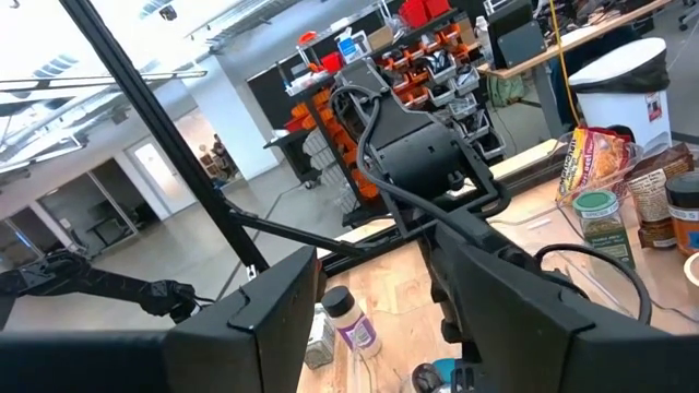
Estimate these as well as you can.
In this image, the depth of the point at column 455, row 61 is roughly 221.9 cm.
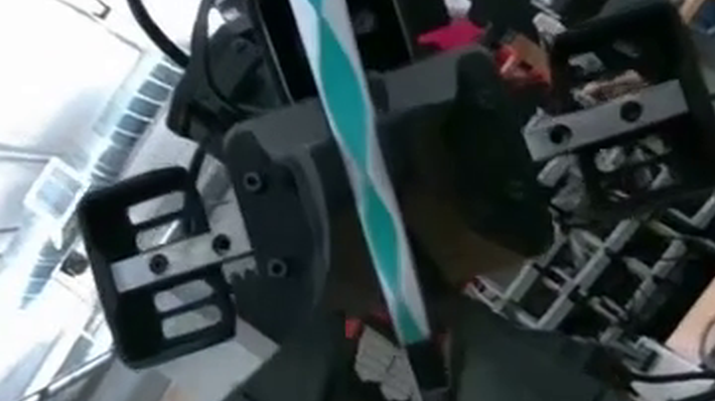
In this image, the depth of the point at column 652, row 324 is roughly 209.5 cm.
